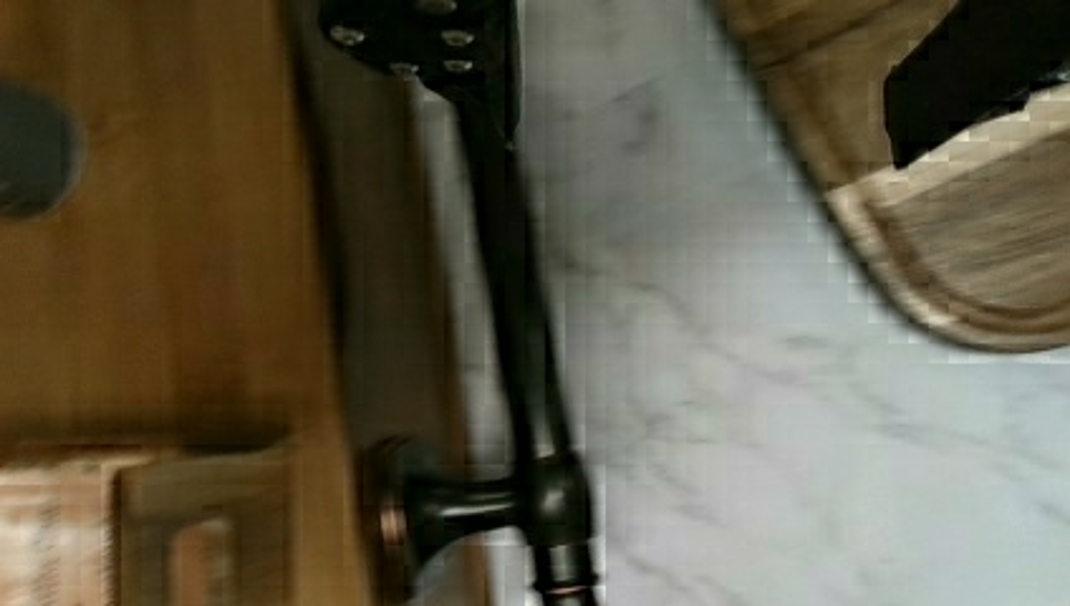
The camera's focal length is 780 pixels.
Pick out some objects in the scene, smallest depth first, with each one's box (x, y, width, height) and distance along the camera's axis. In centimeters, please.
wooden cutting board: [0, 0, 449, 606], 23.1 cm
wooden cutting board: [714, 0, 356, 351], 30.0 cm

